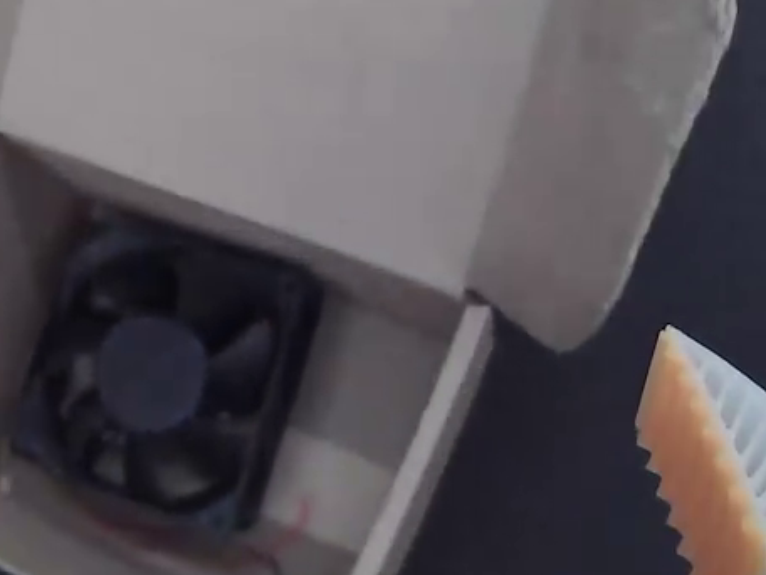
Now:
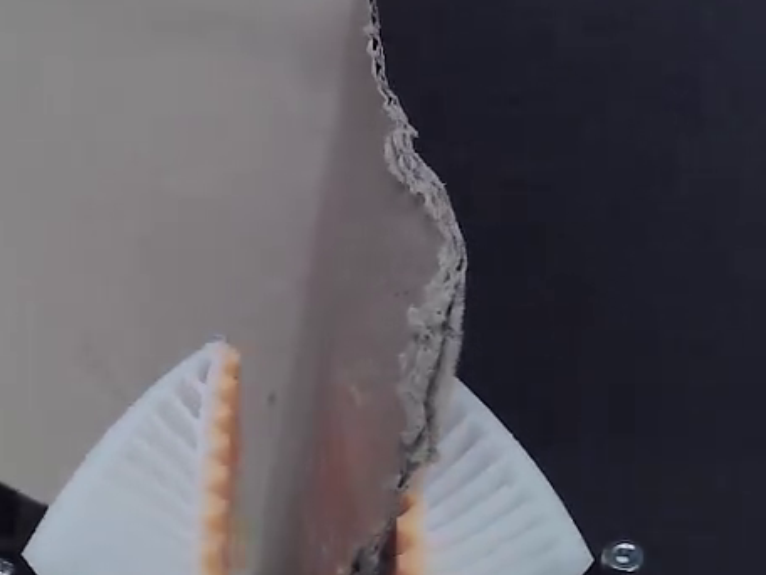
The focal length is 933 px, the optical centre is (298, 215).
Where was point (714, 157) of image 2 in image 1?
[744, 55]
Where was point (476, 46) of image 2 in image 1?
out of view
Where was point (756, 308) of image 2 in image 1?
out of view
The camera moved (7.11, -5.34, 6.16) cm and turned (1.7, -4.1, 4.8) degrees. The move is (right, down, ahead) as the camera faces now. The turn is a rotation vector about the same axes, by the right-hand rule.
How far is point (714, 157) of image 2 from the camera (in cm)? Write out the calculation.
Match in image 1: (744, 55)
Lens distortion: too large to triangulate
Estimated depth ≈ 25.9 cm
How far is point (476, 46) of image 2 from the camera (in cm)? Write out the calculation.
Match in image 1: out of view, so can't triangulate
Estimated depth ≈ 29.4 cm
